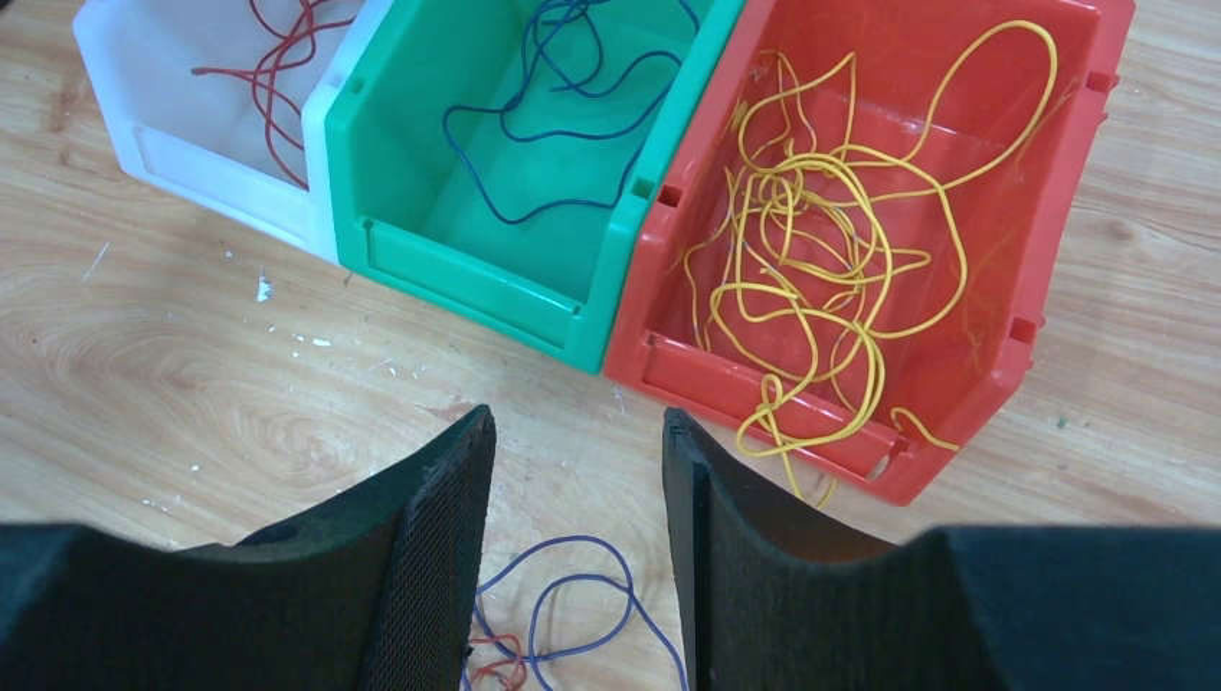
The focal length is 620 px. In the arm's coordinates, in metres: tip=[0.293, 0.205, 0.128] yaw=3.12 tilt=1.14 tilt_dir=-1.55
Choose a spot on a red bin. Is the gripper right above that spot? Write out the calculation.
Red bin: pixel (994, 359)
Spot straight below the gripper: (617, 461)
Offset right in the picture: about 0.118 m
Offset up in the picture: about 0.022 m
Picture right, in the arm's axes = (cos(yaw), sin(yaw)) = (cos(3.12), sin(3.12)) = (-1.000, 0.022)
Picture up, in the arm's axes = (-sin(yaw), cos(yaw)) = (-0.022, -1.000)
Move = offset right * picture right + offset up * picture up = 0.118 * (-1.000, 0.022) + 0.022 * (-0.022, -1.000) = (-0.118, -0.019) m
New position = tip + move = (0.293, 0.205) + (-0.118, -0.019) = (0.175, 0.186) m
Distance to move = sqrt((-0.118)^2 + (-0.019)^2) = 0.120 m
Lined up (within 0.02 m)? 0.120 >= 0.02, so no
